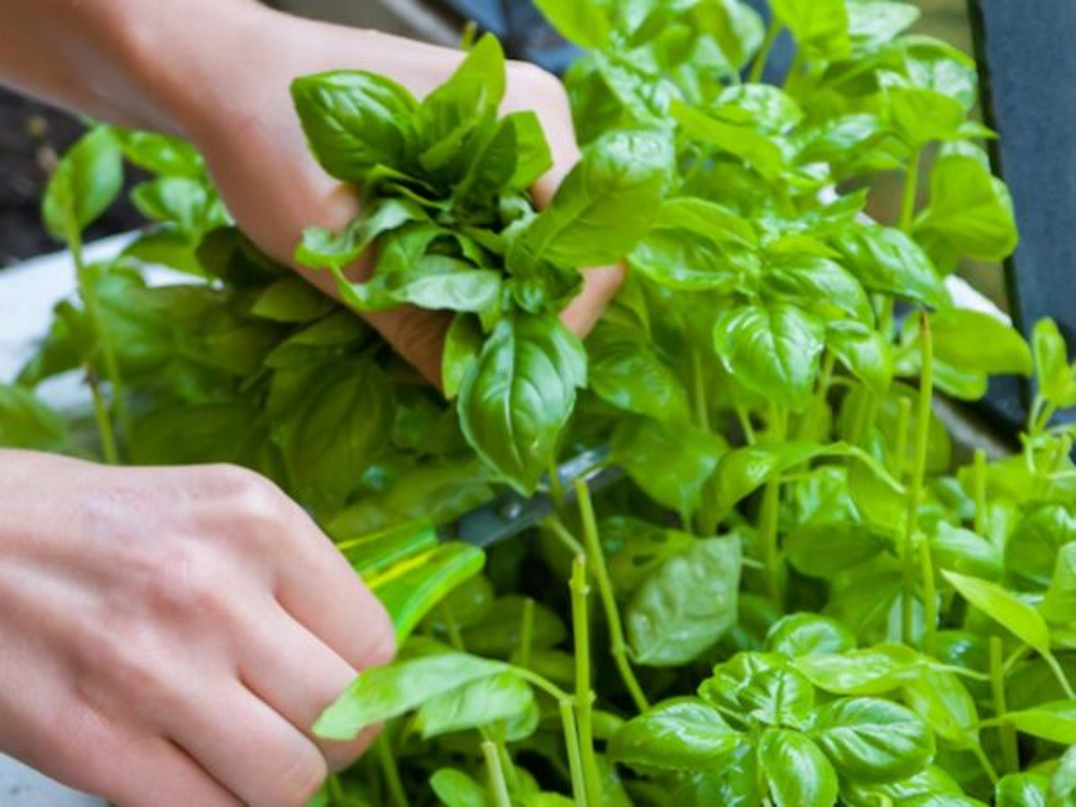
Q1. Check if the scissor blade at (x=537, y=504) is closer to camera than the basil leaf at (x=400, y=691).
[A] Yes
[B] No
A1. [B] No

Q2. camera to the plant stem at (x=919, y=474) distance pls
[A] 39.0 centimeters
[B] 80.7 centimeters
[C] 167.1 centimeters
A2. [B] 80.7 centimeters

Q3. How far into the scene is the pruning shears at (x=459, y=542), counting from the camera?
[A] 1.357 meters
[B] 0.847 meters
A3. [B] 0.847 meters

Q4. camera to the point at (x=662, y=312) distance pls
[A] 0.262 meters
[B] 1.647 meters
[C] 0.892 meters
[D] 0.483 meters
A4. [C] 0.892 meters

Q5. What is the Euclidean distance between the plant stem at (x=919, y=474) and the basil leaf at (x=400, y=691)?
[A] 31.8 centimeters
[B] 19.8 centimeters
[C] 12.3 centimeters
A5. [B] 19.8 centimeters

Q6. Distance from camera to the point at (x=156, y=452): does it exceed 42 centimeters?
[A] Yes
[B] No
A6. [A] Yes

